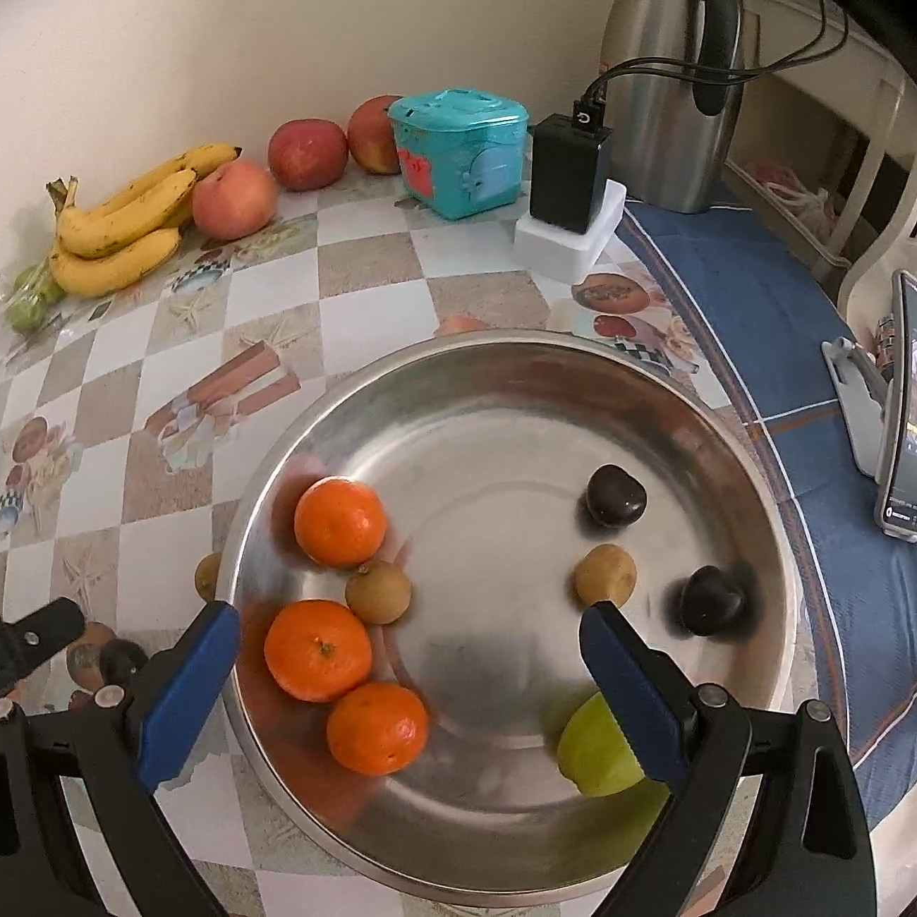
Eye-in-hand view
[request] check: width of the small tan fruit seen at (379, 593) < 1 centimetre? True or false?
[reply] False.
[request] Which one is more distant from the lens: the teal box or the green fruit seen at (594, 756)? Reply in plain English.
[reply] The teal box, by depth.
